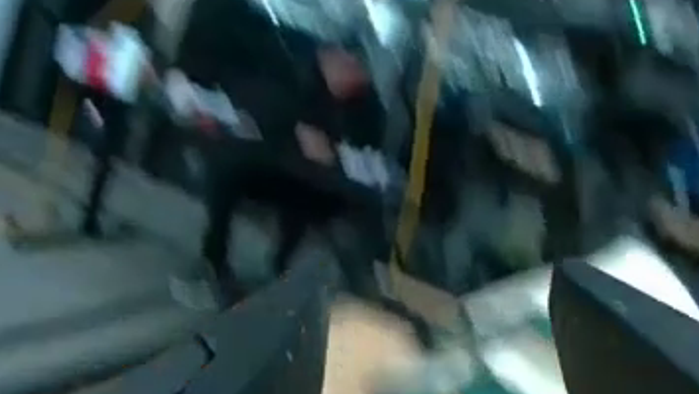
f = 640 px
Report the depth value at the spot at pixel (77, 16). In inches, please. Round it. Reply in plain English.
In this image, the depth of the spot at pixel (77, 16) is roughly 173 in.

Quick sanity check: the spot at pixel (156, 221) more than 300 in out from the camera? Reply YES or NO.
NO

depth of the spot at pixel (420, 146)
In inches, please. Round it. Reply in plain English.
In camera coordinates, the spot at pixel (420, 146) has a depth of 135 in.

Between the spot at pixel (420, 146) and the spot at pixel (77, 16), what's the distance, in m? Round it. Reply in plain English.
The distance of the spot at pixel (420, 146) from the spot at pixel (77, 16) is about 2.63 m.

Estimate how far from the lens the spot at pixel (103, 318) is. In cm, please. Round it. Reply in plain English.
From where the picture was taken, the spot at pixel (103, 318) is about 249 cm away.

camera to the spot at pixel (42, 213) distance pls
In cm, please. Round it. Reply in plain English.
The spot at pixel (42, 213) lies at roughly 336 cm from the camera.

